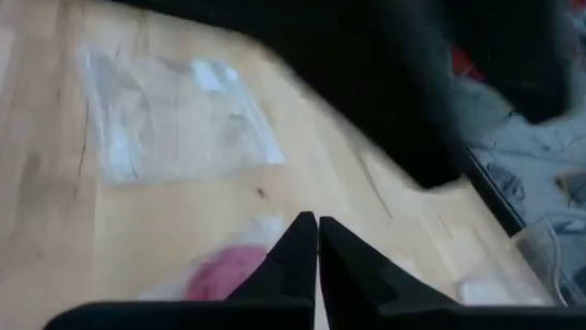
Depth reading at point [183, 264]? 9.0 inches
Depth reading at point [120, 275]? 8.1 inches
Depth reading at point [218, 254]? 9.6 inches
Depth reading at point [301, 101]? 16.5 inches
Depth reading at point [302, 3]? 2.4 inches
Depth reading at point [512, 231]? 16.6 inches
